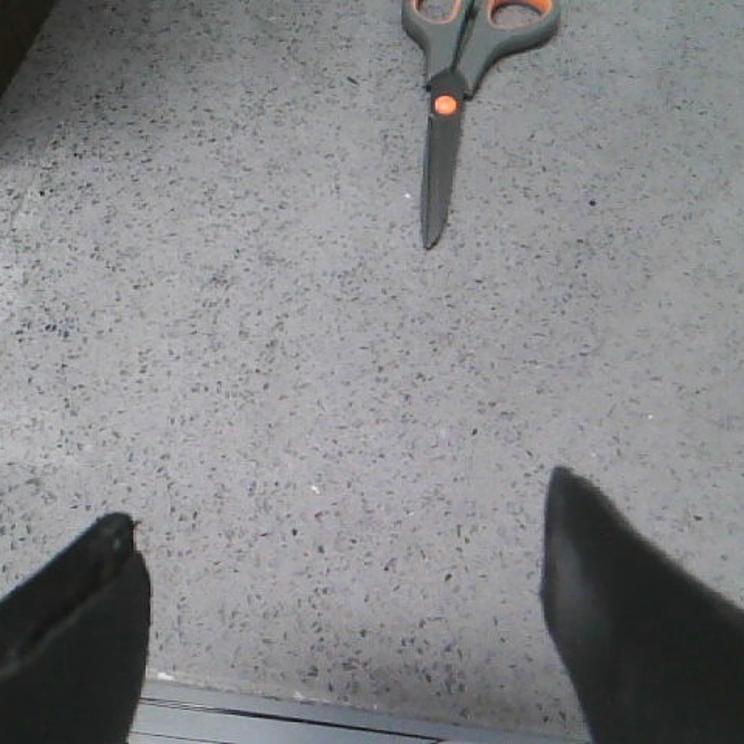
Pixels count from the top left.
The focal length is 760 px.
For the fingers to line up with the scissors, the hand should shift 2 inches right.
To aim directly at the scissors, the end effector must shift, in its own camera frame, up.
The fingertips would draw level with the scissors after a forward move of 12 inches.
